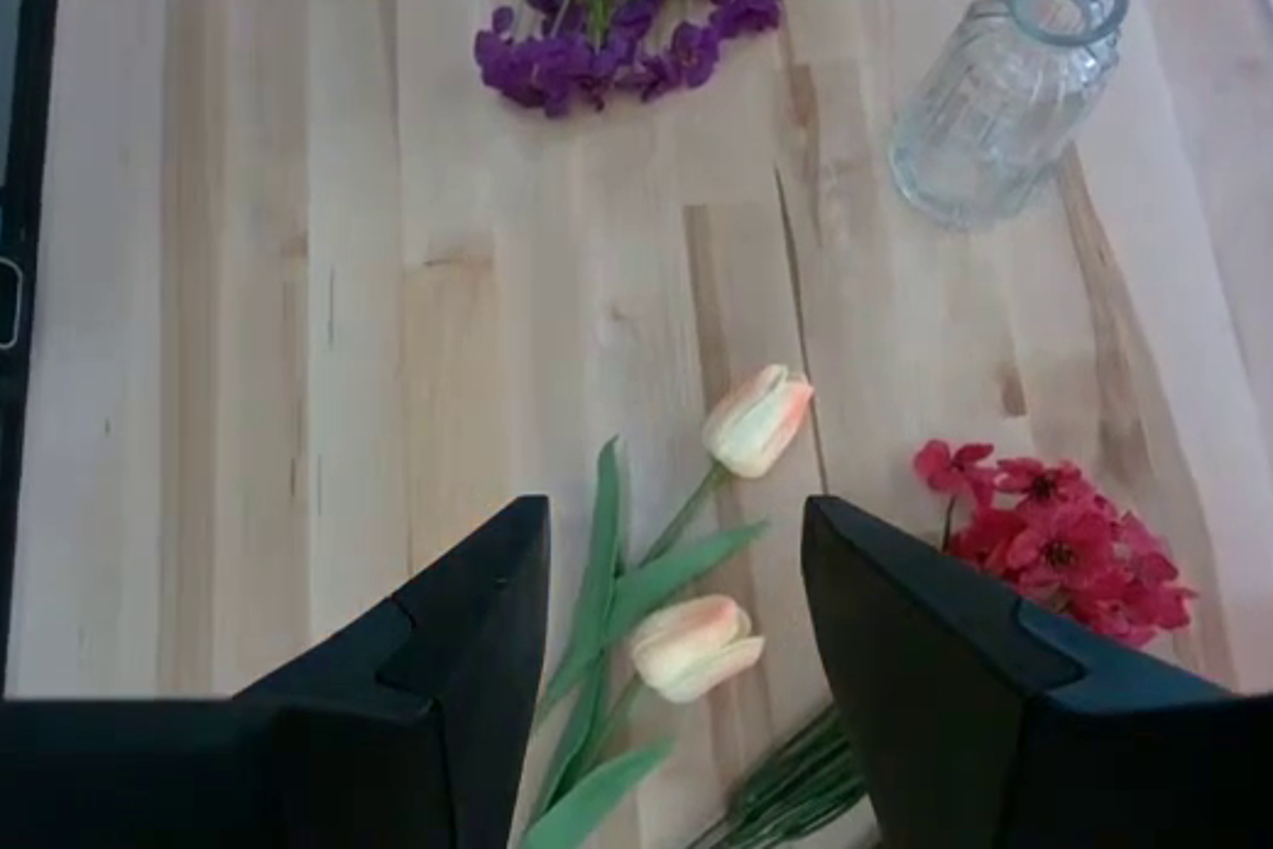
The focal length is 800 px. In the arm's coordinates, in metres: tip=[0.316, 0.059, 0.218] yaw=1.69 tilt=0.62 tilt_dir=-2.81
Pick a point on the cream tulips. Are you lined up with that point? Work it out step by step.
Cream tulips: pixel (728, 541)
Spot straight below the gripper: (728, 579)
Gap right in the image ≈ 0.001 m
Gap up in the image ≈ 0.015 m
Image right, in the arm's axes = (cos(yaw), sin(yaw)) = (cos(1.69), sin(1.69)) = (-0.119, 0.993)
Image up, in the arm's axes = (-sin(yaw), cos(yaw)) = (-0.993, -0.119)
Move = gap right × image right + gap up × image up = 0.001 × (-0.119, 0.993) + 0.015 × (-0.993, -0.119) = (-0.015, -0.001) m
Goal = tip + move = (0.316, 0.059) + (-0.015, -0.001) = (0.301, 0.058) m
Distance to move = √((-0.015)² + (-0.001)²) = 0.015 m
Lined up (within 0.02 m)? 0.015 < 0.02, so yes
